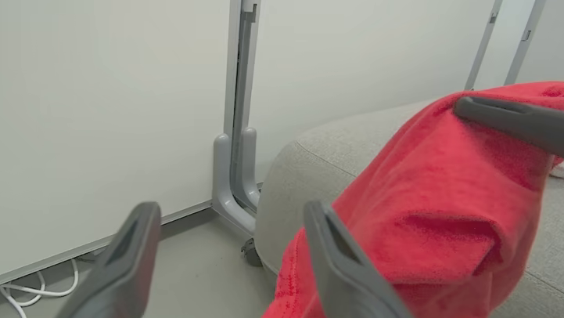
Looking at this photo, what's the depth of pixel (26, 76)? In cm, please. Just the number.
52.5
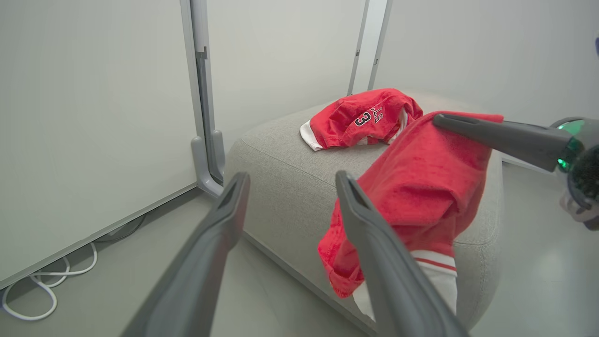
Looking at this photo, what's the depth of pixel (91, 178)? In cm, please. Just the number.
52.1
